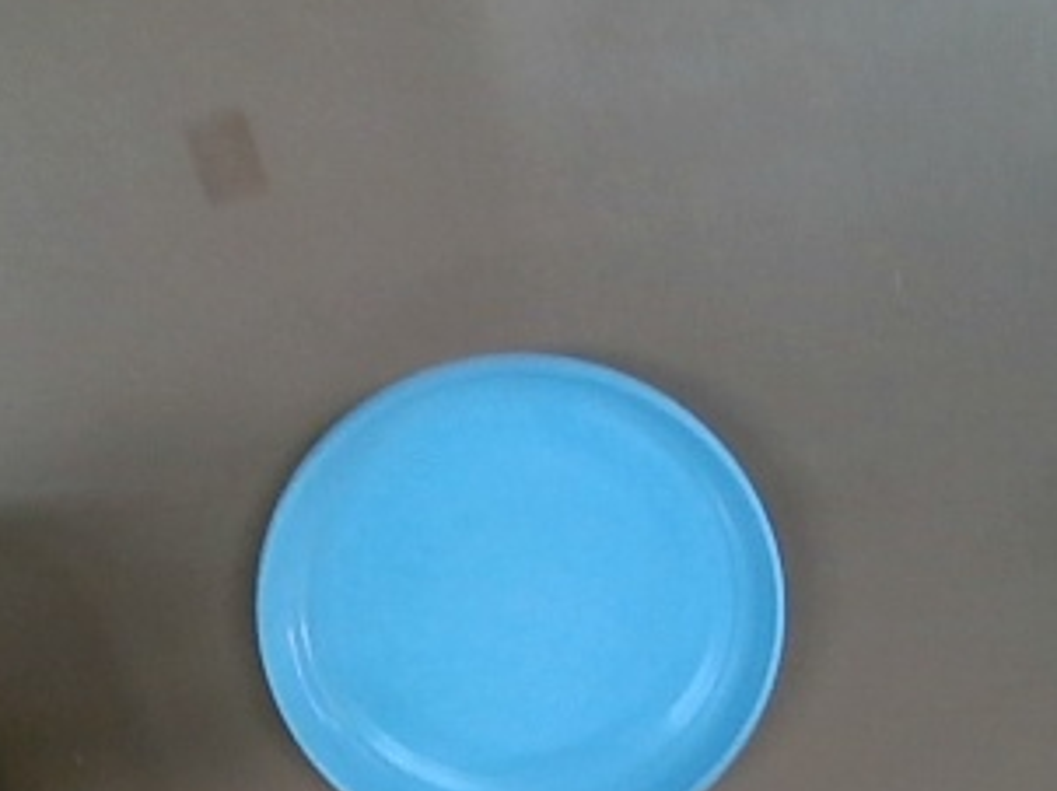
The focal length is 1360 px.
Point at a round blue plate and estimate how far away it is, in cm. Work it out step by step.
Location: (523, 579)
Edge pixels: (260, 607), (782, 607)
Size in pixels = 782 - 260 = 522 px
Actual size: about 19.9 cm
Distance from the camera = focal length * actual size / size in pixels = 1360 * 19.9 / 522 = 51.8 cm
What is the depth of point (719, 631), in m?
0.523
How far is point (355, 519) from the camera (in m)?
0.522
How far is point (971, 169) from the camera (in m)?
0.482
